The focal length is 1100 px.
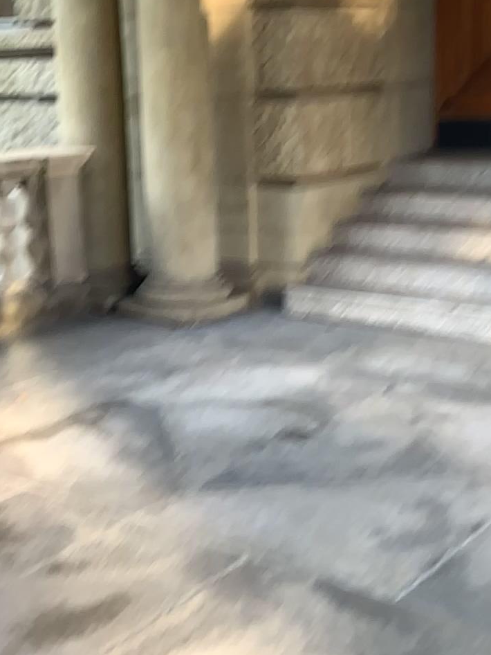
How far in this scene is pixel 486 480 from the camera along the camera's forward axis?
12.7ft

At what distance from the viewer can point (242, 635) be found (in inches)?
113

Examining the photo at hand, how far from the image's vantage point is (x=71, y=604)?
3033mm

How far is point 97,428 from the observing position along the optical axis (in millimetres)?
4458

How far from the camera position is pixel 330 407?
4.60 meters

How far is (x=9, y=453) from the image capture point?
13.8ft

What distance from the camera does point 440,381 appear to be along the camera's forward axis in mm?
4872

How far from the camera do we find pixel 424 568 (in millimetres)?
3225
